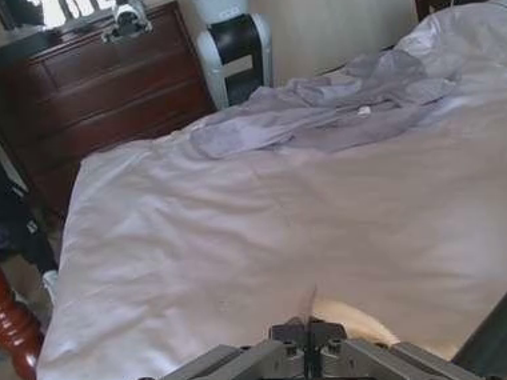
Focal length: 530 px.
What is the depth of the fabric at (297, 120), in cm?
119.8
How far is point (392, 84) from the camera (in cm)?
113.8
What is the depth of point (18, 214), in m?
1.98
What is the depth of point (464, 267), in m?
0.64
